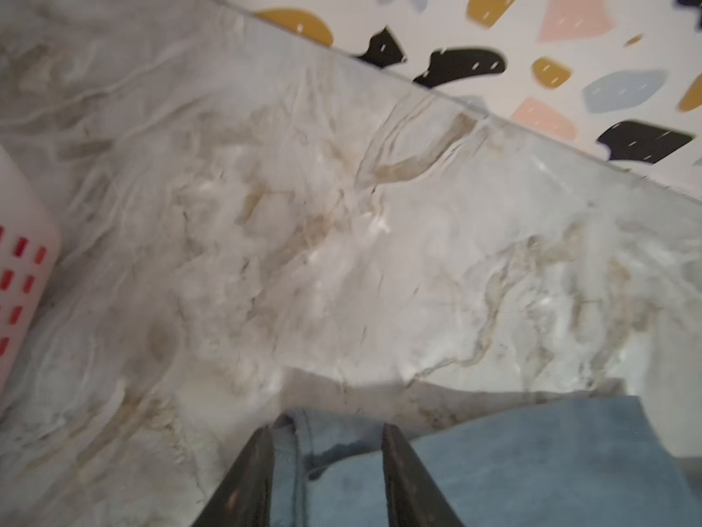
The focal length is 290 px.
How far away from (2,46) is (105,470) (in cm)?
18.4

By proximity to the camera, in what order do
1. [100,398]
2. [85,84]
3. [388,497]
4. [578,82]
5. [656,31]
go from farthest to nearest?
[578,82], [656,31], [85,84], [100,398], [388,497]

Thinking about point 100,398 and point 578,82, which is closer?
point 100,398

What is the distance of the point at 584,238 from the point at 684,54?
102mm

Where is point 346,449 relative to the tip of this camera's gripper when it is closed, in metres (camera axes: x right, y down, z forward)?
(0.005, 0.026, 0.044)

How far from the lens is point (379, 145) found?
0.18 meters

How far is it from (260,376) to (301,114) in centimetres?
13.3

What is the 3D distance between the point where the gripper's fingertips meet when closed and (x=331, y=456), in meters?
0.05

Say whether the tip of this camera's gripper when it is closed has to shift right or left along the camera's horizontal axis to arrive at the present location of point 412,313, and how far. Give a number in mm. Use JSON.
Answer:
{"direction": "right", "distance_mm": 40}

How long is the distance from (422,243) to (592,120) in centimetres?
16.9

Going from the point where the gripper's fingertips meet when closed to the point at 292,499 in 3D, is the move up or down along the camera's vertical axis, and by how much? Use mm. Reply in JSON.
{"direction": "down", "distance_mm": 42}

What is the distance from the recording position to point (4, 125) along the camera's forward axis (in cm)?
12.3

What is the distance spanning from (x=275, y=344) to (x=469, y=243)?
0.12 m

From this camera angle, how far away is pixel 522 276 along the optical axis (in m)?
0.19

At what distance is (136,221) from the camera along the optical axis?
13.1cm

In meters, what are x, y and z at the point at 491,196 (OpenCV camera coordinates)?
(0.087, -0.039, 0.195)

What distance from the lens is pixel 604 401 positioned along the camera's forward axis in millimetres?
184

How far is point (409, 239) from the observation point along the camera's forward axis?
17.2 cm

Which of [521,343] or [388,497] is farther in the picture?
[521,343]

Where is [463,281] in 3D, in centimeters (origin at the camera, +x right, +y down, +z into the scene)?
(6.4, 1.0, 17.6)

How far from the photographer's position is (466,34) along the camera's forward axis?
0.19 meters

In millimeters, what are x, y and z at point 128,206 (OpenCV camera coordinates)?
(-104, -25, 132)

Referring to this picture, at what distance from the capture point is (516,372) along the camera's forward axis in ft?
0.57

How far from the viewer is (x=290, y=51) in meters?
0.17

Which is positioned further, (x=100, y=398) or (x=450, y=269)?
(x=450, y=269)

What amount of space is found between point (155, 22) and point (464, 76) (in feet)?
0.62

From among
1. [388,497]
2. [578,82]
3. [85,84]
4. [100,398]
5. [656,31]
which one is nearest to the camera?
[388,497]
